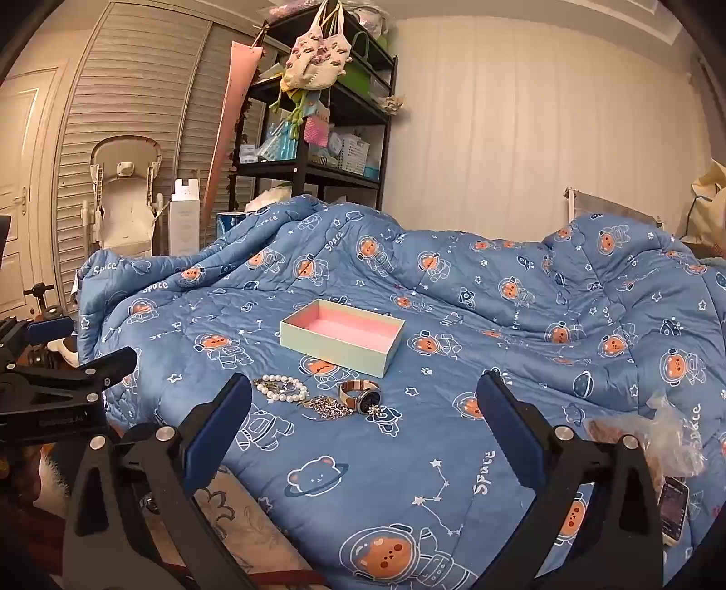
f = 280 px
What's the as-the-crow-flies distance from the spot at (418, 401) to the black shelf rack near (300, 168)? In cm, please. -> 98.4cm
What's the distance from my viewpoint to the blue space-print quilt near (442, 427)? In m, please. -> 0.329m
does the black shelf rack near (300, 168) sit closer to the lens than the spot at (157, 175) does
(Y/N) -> Y
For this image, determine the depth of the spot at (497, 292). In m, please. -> 0.734m
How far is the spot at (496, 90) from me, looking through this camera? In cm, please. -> 118.1cm
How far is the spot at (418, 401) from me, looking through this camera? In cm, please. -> 38.1cm
